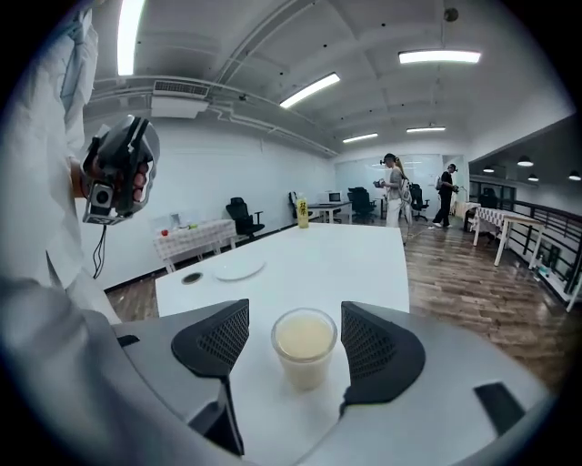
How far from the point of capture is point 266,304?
243 mm

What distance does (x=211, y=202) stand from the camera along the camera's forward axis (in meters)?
2.578

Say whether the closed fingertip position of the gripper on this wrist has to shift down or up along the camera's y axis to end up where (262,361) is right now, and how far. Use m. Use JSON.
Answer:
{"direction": "down", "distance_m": 0.109}

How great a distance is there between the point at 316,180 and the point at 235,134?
340.2 centimetres

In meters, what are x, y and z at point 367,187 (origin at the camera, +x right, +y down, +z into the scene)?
(3.090, -1.952, 4.976)

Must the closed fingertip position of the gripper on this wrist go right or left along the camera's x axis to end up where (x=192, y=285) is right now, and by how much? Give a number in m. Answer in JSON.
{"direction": "left", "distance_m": 0.260}

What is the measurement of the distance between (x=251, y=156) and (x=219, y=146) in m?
0.821

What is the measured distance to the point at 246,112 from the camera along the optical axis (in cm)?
256.1

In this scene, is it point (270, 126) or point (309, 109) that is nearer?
point (270, 126)

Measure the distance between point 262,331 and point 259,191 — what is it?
356.8cm

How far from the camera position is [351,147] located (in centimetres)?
497.2

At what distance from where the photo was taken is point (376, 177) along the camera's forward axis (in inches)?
183.51

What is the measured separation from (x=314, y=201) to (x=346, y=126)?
122.56 inches

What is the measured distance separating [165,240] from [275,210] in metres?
2.948

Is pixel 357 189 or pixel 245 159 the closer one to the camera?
pixel 245 159

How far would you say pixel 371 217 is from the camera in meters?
4.762

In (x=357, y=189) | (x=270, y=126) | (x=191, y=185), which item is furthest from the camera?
(x=357, y=189)

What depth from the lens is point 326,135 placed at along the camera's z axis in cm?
489.8

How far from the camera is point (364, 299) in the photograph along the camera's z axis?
224mm

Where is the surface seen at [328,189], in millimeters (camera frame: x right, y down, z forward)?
(1685, -2057, 5922)

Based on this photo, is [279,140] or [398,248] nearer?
[398,248]

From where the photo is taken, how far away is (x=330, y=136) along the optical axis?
16.553ft

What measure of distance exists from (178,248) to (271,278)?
1.604 m

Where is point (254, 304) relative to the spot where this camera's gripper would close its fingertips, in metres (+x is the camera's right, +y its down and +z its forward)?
(-0.065, 0.081, 0.138)

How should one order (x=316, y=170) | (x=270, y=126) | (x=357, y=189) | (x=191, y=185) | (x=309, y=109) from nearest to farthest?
1. (x=191, y=185)
2. (x=270, y=126)
3. (x=309, y=109)
4. (x=357, y=189)
5. (x=316, y=170)

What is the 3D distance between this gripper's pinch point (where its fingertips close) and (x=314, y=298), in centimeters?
16.5

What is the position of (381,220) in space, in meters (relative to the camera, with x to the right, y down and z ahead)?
(3.068, -0.496, 4.183)
